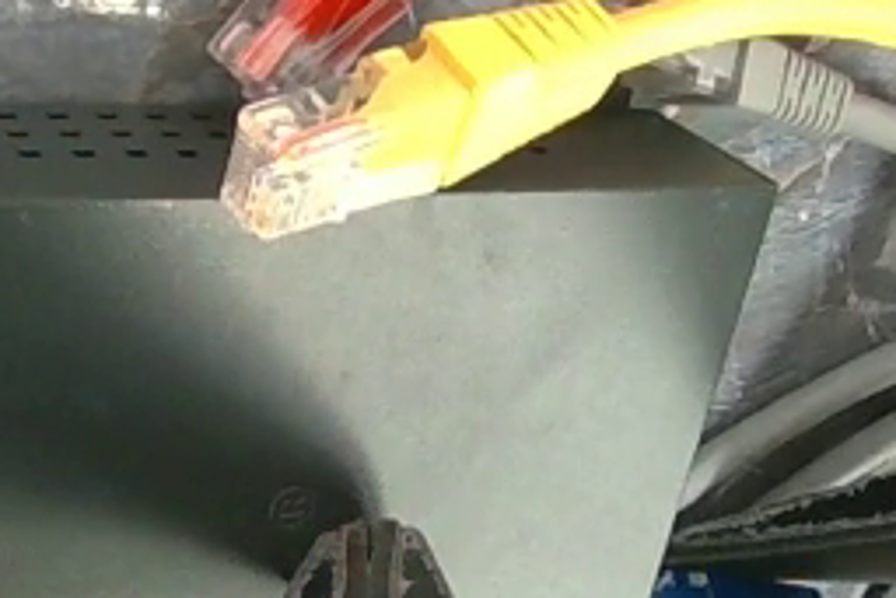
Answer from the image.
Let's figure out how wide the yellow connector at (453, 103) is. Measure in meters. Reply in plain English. A grasp on the yellow connector at (453, 103) requires a jaw opening of about 0.013 meters.
